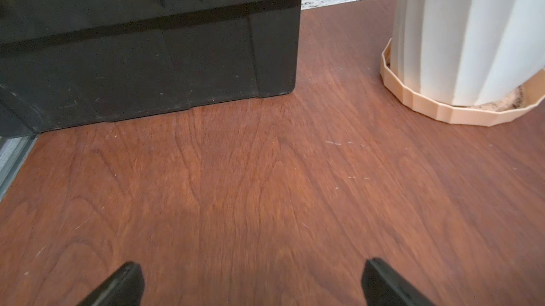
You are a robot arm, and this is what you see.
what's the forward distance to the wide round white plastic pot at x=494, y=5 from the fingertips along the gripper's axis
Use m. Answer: 0.103
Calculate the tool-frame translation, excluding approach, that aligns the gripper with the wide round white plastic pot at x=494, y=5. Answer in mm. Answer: right 151, up 91
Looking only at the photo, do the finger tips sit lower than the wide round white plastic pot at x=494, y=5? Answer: yes
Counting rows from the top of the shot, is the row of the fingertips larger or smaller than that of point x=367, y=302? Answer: smaller
